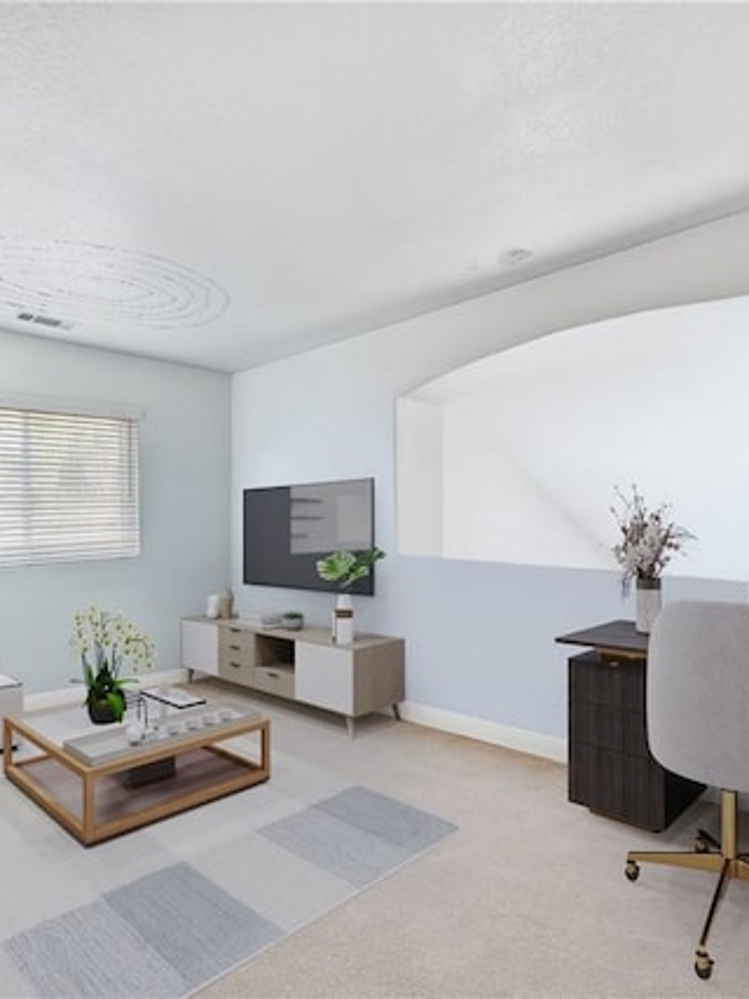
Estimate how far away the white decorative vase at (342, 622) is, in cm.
411.7
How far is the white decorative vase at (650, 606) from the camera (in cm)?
296.5
